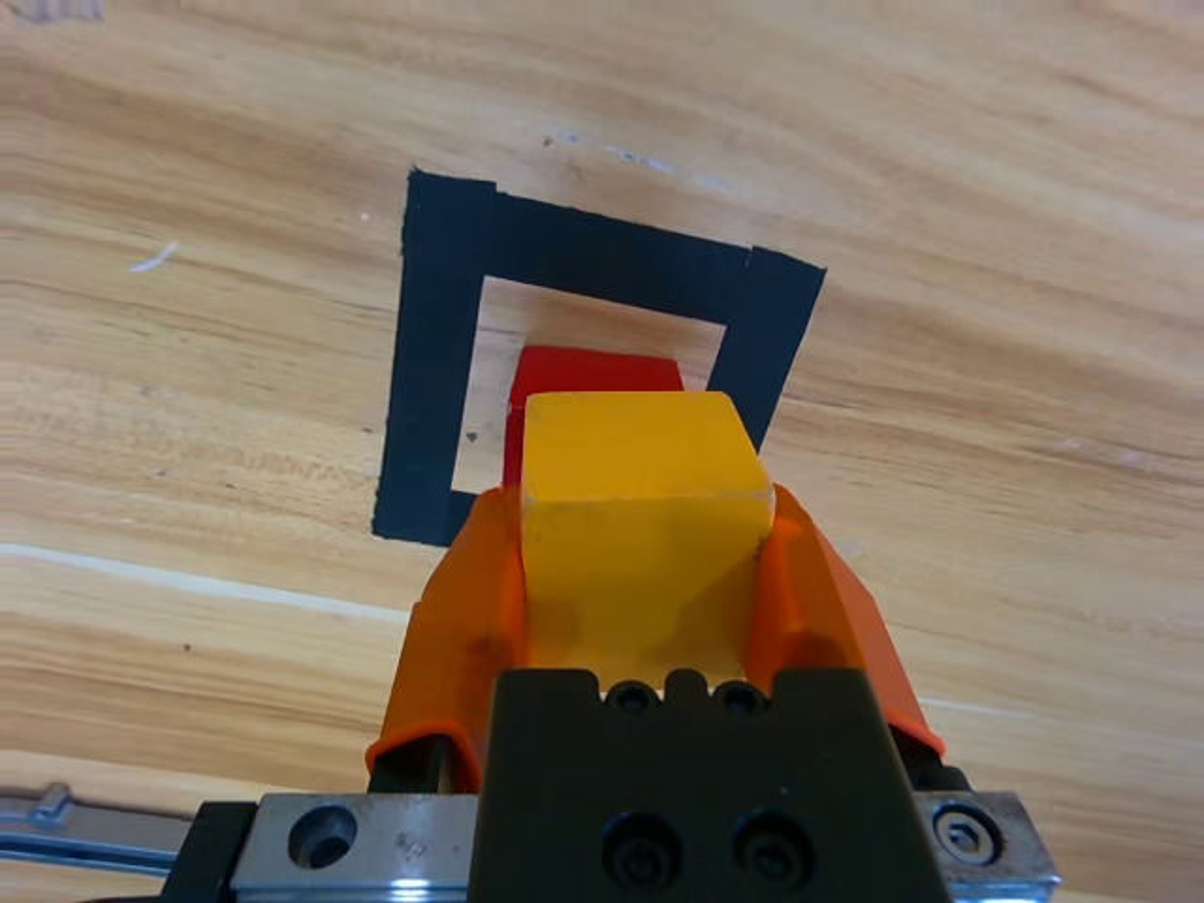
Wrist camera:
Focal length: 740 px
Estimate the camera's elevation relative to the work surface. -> 182 millimeters.
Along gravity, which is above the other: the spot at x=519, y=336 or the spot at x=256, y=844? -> The spot at x=256, y=844.
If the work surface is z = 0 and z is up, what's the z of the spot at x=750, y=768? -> 134 millimeters.
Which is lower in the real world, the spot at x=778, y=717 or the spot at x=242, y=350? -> The spot at x=242, y=350.
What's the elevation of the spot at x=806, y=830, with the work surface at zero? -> 141 millimeters.
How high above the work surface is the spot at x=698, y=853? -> 143 millimeters.
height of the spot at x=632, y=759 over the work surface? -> 133 millimeters.
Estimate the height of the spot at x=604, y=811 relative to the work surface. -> 139 millimeters.
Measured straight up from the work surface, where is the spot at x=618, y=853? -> 141 millimeters.
